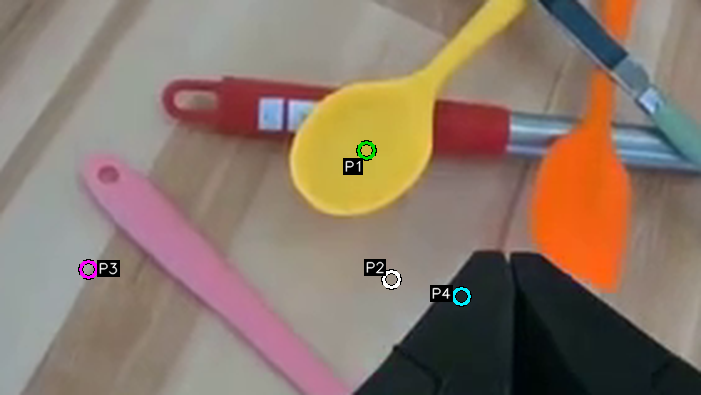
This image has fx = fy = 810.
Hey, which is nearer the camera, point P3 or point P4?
point P4
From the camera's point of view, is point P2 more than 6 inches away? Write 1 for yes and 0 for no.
1
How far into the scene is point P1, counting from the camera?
approximately 11.3 inches
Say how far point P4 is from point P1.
approximately 8.0 inches
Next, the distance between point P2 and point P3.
approximately 4.2 inches
